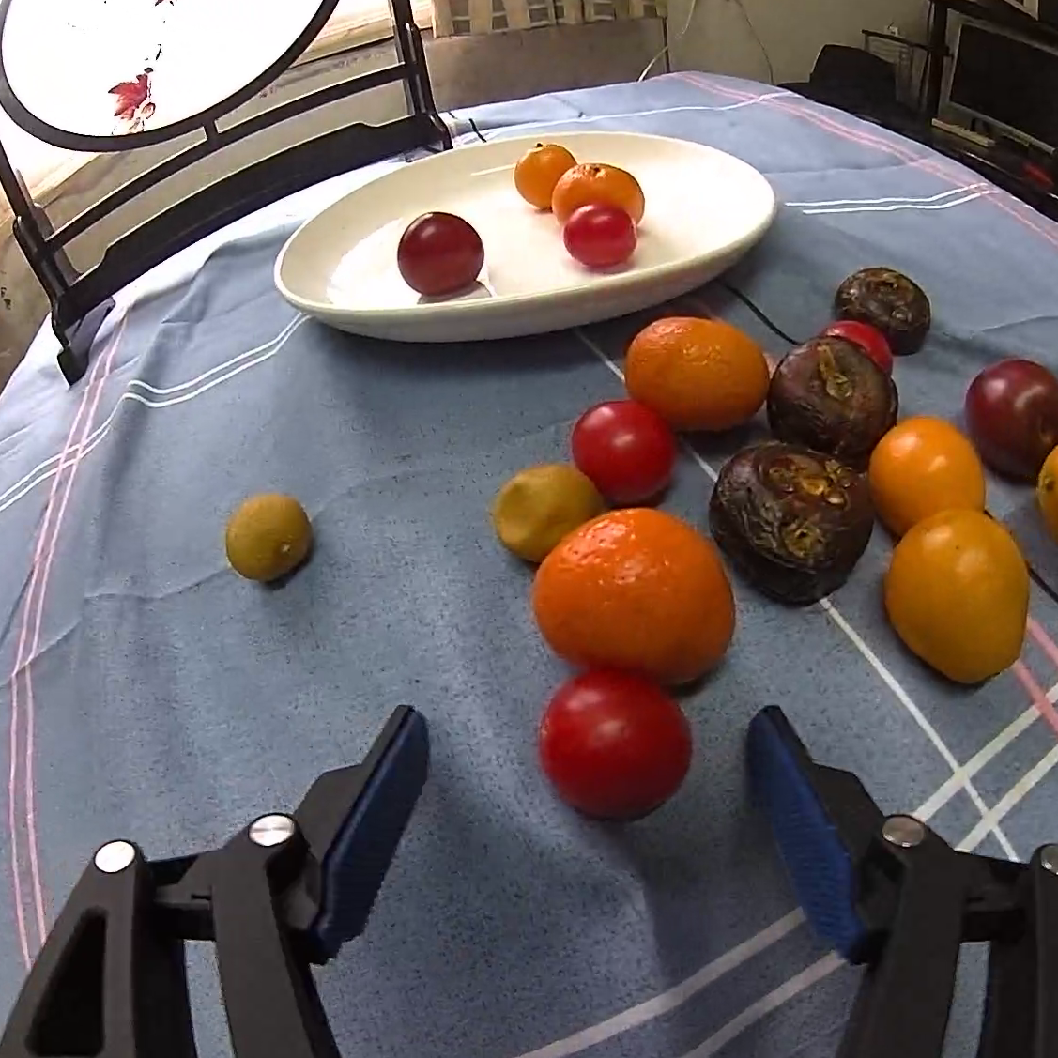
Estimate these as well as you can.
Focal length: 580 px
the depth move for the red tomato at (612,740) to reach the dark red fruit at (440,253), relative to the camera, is farther
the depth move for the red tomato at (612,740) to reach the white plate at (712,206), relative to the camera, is farther
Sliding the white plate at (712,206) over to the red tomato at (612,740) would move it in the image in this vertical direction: down.
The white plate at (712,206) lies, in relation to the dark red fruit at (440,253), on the right side of it in the image.
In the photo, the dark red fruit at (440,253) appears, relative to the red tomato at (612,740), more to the left.
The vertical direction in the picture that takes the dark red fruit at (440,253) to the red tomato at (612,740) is down.
